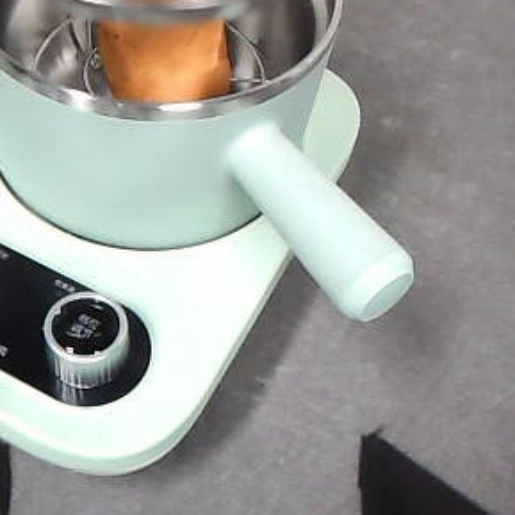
If this photo were printed on thin paper, held up to a light and viewed from the back, on which side would the orange-brown potato be: left or right?
right
Does the steamer handle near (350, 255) appear somewhere other than left of the photo's centre?
yes
To slide the orange-brown potato toward the steamer handle, which way do I push it, left or right, from the camera's view?
right
